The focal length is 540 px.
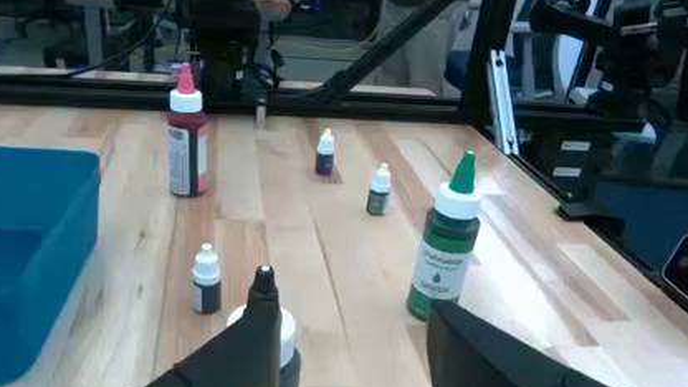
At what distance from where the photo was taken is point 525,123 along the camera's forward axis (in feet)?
2.68

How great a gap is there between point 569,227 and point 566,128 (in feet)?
1.11

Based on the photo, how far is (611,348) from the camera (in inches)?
14.91

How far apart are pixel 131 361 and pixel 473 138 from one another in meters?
0.58

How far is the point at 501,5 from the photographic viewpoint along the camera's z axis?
733 millimetres

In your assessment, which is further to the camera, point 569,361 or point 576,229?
point 576,229

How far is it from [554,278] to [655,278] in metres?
0.09

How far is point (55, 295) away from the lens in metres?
0.31

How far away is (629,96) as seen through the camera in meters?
0.84

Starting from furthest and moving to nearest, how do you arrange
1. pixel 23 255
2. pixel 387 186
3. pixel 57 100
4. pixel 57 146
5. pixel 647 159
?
1. pixel 647 159
2. pixel 57 100
3. pixel 57 146
4. pixel 387 186
5. pixel 23 255

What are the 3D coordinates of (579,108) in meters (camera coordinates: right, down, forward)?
(0.361, -0.129, 0.858)

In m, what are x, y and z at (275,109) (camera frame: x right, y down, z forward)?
(-0.097, -0.115, 0.755)

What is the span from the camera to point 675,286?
0.45m

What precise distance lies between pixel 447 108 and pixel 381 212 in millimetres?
346

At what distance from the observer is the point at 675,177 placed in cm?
158.2

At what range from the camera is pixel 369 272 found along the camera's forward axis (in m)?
0.43

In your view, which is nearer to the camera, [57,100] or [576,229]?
[576,229]

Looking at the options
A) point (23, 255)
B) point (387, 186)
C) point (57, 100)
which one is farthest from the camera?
point (57, 100)

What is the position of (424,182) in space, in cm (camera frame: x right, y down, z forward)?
(8.8, -1.1, 60.3)

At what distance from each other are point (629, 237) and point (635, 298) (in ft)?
0.41

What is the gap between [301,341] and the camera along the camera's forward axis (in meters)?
0.34

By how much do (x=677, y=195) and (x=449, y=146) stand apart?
1.07 m

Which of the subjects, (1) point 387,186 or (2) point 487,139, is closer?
(1) point 387,186
